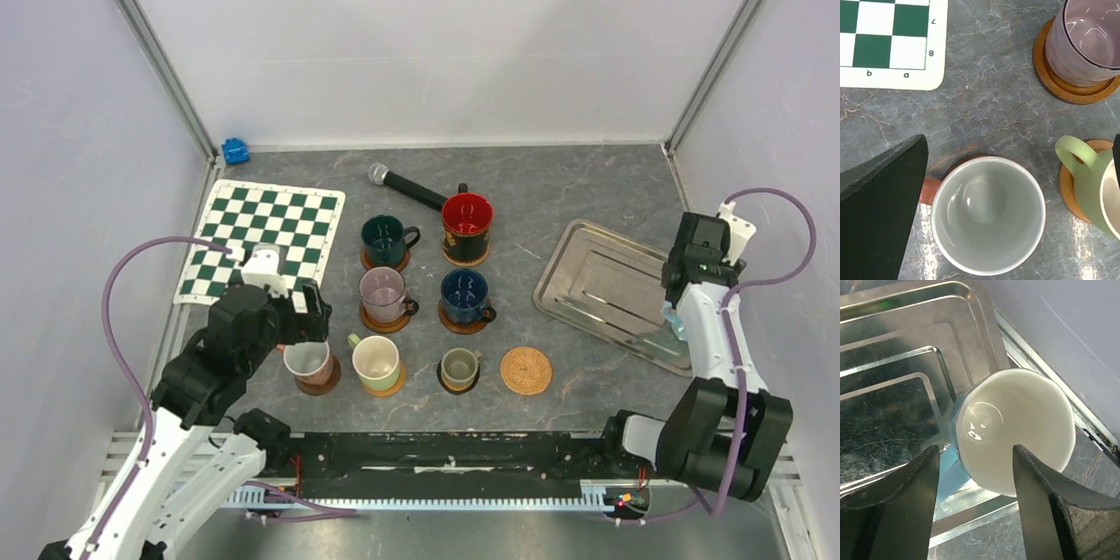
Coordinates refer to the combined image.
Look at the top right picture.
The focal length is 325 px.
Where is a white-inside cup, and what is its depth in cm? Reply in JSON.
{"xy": [987, 224], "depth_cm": 31.4}
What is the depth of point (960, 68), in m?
0.354
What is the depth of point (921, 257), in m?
0.316
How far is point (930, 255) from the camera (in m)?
0.317
